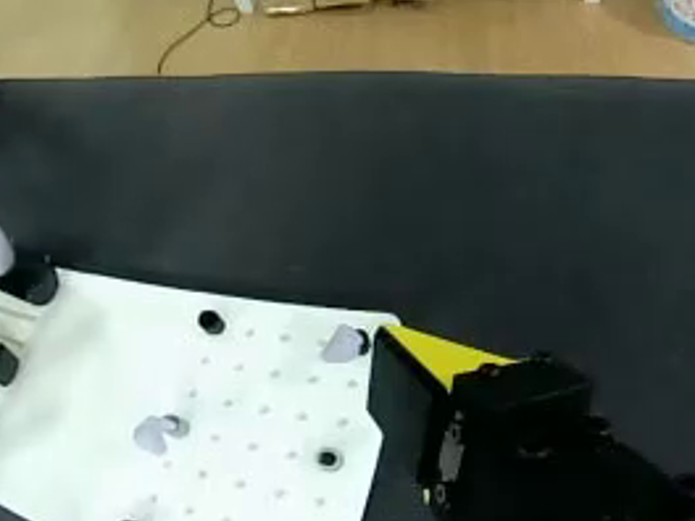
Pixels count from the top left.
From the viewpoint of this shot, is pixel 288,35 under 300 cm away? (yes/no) yes
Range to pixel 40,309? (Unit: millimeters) Somewhere near 316 mm.
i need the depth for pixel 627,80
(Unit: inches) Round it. Roughly 13 in from the viewpoint.
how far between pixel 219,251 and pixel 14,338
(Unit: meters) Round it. My estimate is 0.14 m.
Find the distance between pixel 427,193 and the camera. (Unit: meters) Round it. It's about 0.33 m away.
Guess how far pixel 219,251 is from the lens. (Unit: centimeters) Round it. I'd estimate 33 cm.
